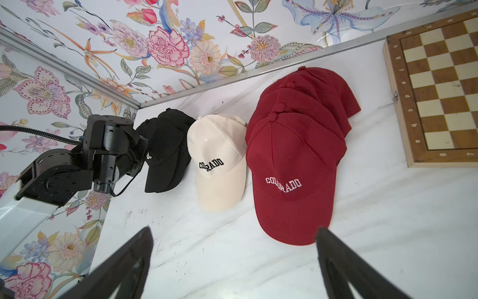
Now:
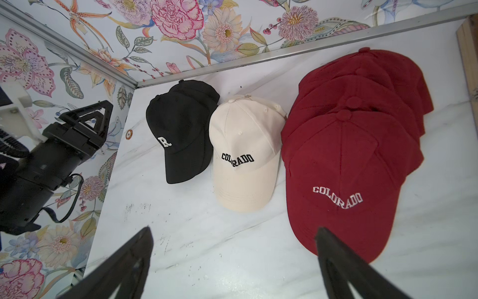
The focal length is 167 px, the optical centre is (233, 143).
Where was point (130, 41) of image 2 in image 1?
[132, 70]
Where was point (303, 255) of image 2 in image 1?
[270, 243]
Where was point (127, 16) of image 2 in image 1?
[129, 51]
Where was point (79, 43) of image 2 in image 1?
[91, 74]
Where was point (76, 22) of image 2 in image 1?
[89, 58]
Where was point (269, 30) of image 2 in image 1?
[242, 55]
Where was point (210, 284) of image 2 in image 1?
[194, 277]
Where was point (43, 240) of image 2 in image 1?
[53, 245]
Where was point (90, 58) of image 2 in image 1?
[100, 85]
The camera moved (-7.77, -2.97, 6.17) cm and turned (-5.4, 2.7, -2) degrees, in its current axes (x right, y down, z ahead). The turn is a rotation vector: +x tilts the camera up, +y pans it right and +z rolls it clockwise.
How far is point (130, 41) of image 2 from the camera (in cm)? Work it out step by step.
Match in image 1: (132, 70)
Lens distortion: small, but non-square pixels can throw off triangulation
Depth ~ 54.4 cm
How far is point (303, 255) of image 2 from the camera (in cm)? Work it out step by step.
Match in image 1: (270, 243)
Lens distortion: small, but non-square pixels can throw off triangulation
Depth ~ 31.4 cm
